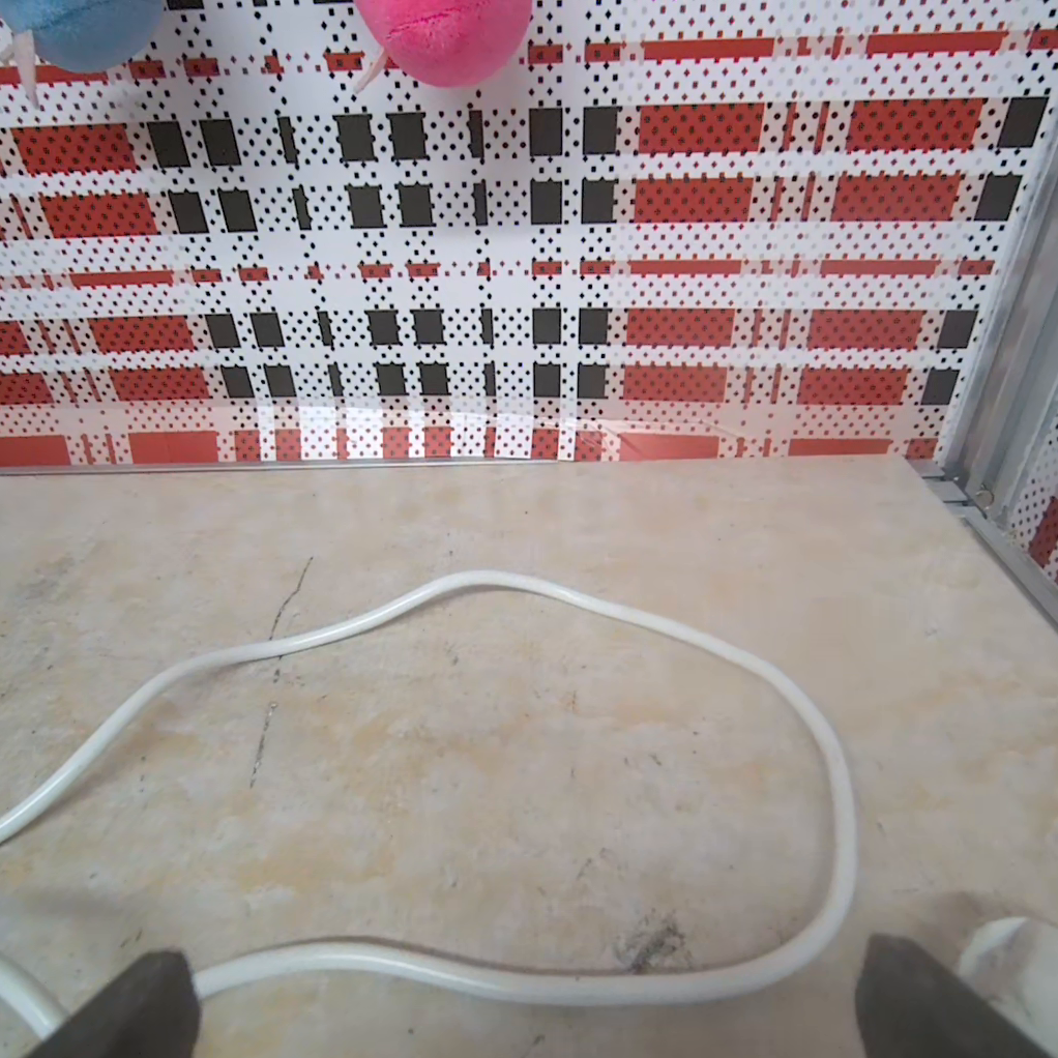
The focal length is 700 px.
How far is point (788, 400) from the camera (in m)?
0.466
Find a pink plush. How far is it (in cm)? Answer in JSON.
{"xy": [445, 53], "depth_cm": 28.6}
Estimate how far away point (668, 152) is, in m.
0.400
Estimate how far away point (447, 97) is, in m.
0.391
